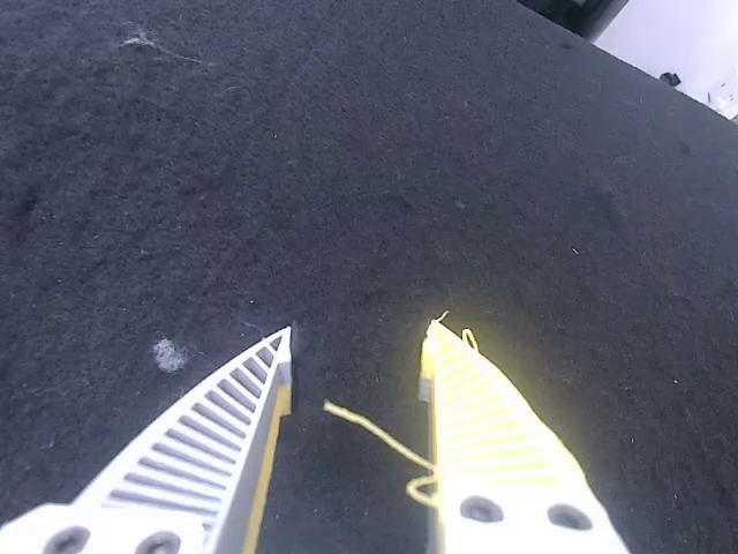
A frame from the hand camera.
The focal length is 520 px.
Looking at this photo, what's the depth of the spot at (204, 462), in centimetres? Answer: About 8.8 cm from the camera.
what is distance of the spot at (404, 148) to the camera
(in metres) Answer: It's about 0.259 m away.
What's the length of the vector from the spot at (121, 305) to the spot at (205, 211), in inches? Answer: Around 1.9 in, point to point.
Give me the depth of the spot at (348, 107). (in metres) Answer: 0.261 m.
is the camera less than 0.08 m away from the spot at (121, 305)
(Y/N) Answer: N
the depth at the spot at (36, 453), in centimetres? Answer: I'd estimate 15.1 cm.
